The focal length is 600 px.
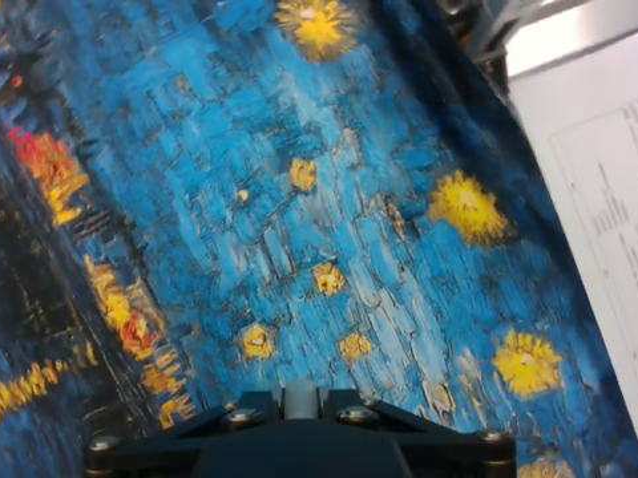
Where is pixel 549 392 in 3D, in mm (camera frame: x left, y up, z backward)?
(-168, -112, -444)

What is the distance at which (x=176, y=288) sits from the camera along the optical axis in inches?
17.97

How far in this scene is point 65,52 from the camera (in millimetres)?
458

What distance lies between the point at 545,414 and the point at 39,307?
0.389 m

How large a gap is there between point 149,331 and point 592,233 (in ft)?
1.083

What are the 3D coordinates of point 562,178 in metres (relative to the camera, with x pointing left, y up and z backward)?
(-0.169, 0.042, -0.419)

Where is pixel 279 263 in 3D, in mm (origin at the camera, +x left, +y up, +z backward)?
(30, -19, -452)

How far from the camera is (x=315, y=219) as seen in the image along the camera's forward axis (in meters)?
0.450

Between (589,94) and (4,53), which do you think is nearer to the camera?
(589,94)

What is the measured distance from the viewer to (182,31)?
0.452 m

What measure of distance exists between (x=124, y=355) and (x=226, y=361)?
0.079 meters

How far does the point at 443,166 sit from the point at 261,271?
0.156m

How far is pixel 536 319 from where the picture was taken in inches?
17.47

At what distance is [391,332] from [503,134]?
0.166 meters

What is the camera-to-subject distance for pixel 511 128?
436 mm

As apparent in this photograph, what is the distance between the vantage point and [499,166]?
0.440 meters

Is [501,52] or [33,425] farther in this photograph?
[33,425]

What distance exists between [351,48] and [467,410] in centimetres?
28.1

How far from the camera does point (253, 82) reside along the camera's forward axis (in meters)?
0.450

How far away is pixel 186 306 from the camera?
456 mm
